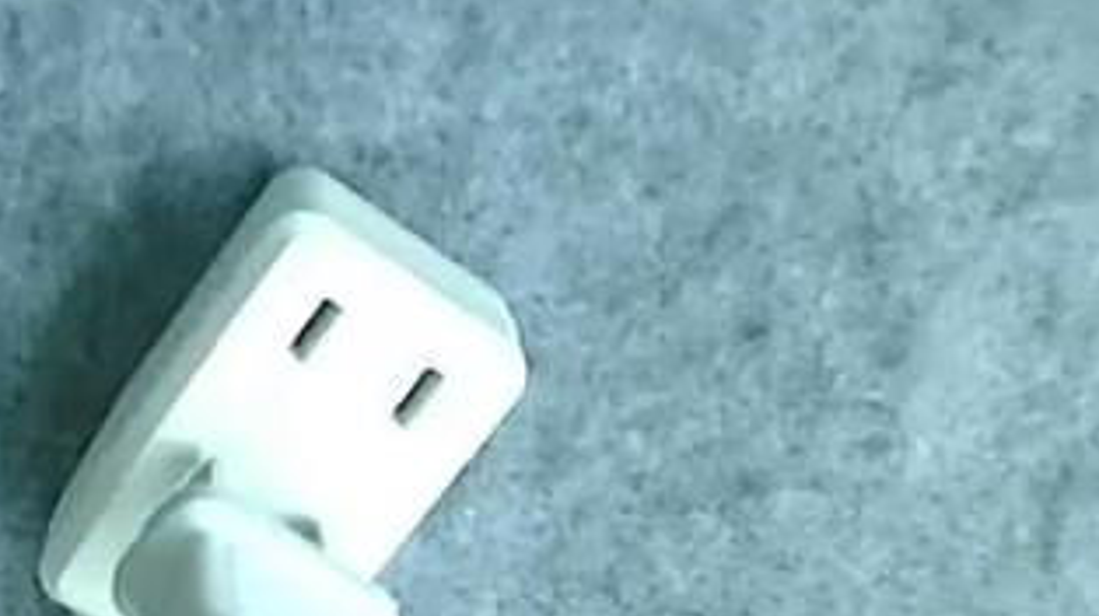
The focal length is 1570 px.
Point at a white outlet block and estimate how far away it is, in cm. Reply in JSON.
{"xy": [320, 376], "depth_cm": 14.6}
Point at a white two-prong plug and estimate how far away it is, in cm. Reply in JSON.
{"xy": [250, 610], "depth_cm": 13.1}
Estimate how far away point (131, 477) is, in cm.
15.0
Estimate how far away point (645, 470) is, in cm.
16.9
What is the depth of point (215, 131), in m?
0.15
